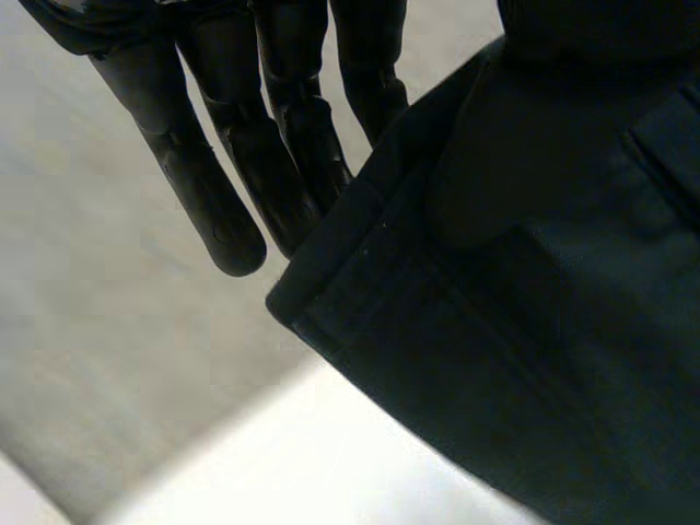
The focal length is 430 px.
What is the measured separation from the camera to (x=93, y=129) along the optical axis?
549 mm

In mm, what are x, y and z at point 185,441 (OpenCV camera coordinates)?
(-239, 253, 616)

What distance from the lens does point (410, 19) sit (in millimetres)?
657

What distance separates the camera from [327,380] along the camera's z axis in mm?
601

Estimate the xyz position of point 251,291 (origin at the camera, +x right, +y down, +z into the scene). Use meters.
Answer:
(-0.145, 0.037, 0.624)

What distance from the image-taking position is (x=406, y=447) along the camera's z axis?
473 millimetres

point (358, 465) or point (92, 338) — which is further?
point (92, 338)

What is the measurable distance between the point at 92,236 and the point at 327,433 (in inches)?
15.60

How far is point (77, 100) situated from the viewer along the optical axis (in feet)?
1.775

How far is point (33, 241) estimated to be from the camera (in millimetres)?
540

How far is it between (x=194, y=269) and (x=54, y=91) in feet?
0.916

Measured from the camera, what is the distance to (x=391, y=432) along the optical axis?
490mm

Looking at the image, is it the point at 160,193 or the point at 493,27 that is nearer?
the point at 160,193

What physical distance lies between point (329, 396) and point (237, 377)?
0.151 meters

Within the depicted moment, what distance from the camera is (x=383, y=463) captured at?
472 millimetres

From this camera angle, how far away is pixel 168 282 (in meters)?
0.591

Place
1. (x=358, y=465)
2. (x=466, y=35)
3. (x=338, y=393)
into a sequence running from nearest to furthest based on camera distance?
(x=358, y=465) < (x=338, y=393) < (x=466, y=35)

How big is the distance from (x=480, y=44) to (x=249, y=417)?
690 mm

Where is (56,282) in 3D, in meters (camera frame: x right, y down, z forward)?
(-0.382, 0.021, 0.551)

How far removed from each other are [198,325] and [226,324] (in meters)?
0.039

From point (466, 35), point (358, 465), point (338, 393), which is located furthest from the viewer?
point (466, 35)

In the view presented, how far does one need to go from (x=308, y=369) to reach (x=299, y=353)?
0.095ft
